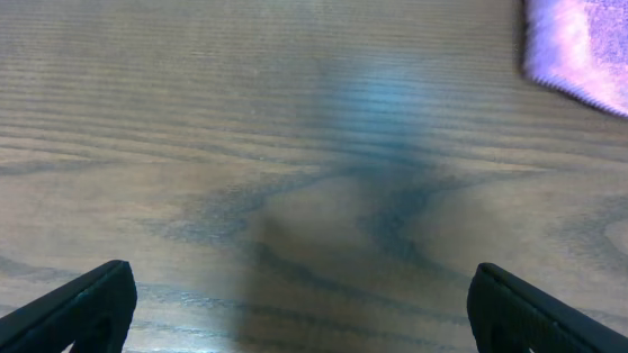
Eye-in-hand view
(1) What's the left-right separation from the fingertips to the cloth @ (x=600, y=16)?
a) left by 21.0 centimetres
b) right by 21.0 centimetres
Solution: b
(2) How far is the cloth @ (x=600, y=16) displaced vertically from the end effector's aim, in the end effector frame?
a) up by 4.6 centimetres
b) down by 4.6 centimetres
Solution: a
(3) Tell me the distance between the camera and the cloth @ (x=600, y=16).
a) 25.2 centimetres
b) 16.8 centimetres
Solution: a
